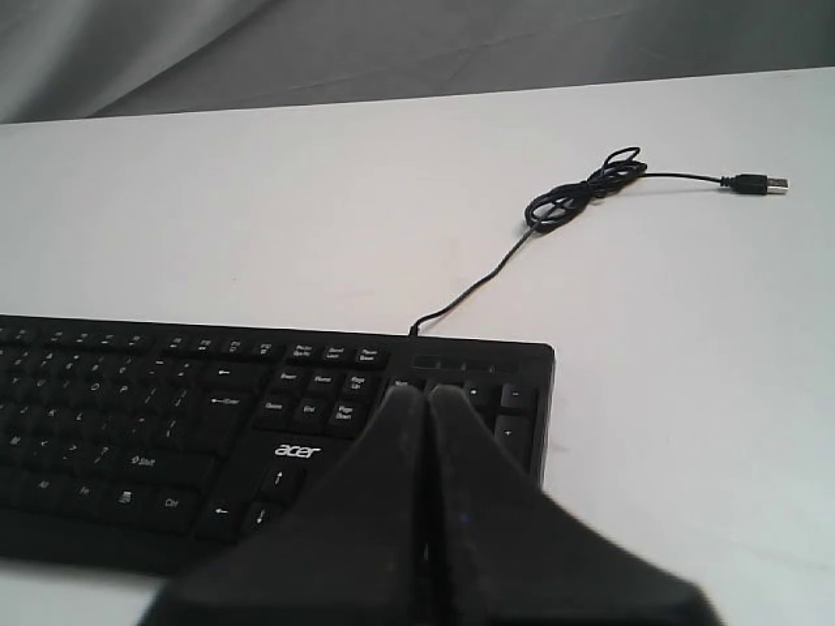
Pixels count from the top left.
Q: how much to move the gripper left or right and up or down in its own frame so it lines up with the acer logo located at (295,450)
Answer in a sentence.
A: Move the gripper 2.3 in to the left and 4.2 in down.
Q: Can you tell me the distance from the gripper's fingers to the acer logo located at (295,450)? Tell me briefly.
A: That's about 8.0 in.
